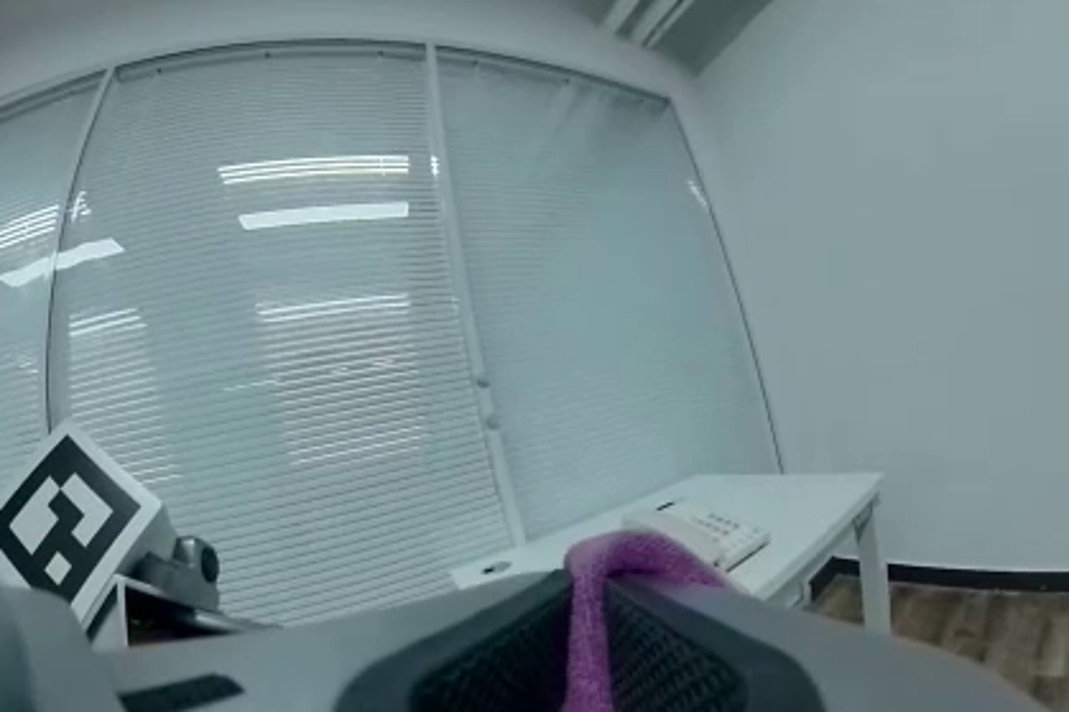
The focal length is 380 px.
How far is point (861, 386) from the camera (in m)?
1.228
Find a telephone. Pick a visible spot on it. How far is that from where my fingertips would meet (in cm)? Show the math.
Where the fingertips would meet: pixel (562, 553), depth ≈ 10.7 cm
Telephone: pixel (720, 539), depth ≈ 56.1 cm
Forward = object depth - fingertip depth = 56.1 - 10.7 = 45.4 cm
Right of the fingertips ≈ 22.0 cm
Down from the fingertips ≈ 21.1 cm
Total distance = √(forward² + right² + down²) = √(45.4² + 22.0² + 21.1²) = 54.7 cm
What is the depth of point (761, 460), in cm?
142.2
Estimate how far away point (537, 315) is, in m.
1.079
